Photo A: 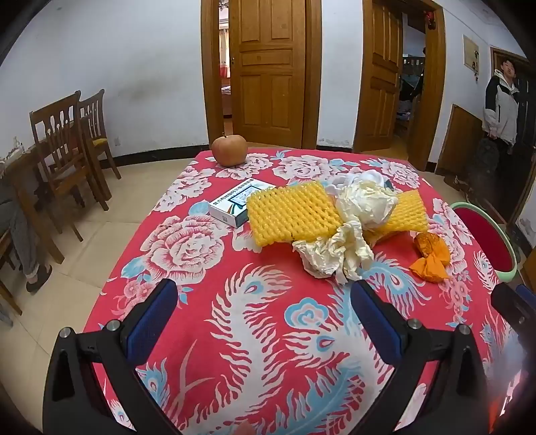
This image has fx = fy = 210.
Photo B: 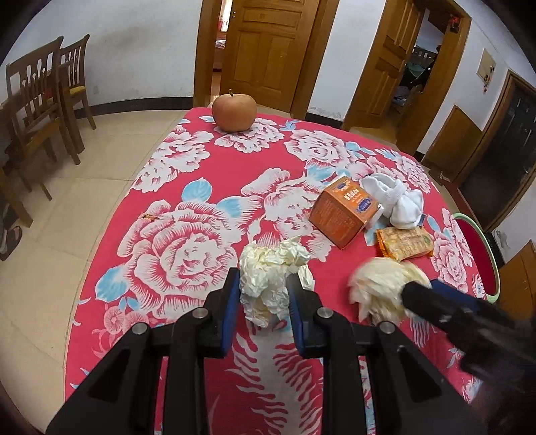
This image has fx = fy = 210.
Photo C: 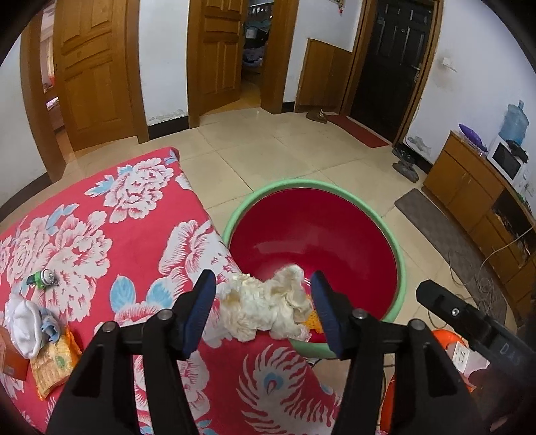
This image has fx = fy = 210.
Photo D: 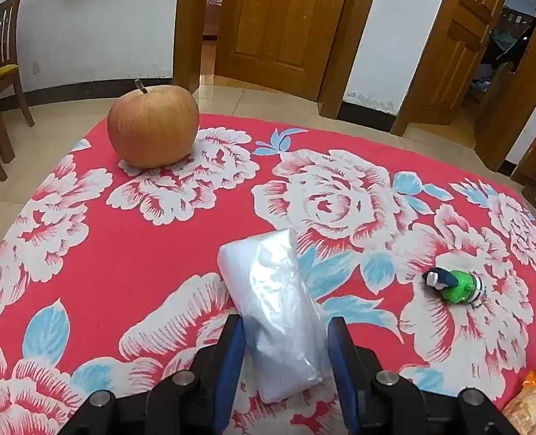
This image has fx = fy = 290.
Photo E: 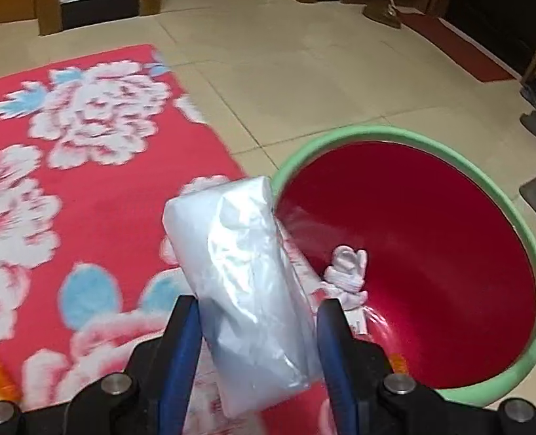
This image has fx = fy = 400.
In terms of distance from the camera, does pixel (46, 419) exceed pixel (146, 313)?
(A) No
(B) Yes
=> A
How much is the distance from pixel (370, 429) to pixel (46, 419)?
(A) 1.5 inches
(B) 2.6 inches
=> B
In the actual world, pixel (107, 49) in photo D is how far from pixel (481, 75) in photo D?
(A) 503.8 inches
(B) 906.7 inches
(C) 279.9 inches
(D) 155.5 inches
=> D
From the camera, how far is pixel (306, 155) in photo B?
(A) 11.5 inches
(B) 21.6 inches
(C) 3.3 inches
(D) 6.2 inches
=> A
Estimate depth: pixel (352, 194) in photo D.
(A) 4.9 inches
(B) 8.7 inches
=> B
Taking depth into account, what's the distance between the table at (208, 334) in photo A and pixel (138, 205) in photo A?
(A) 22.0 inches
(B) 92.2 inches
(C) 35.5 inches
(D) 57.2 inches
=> D
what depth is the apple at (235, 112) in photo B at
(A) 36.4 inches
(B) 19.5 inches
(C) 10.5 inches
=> C
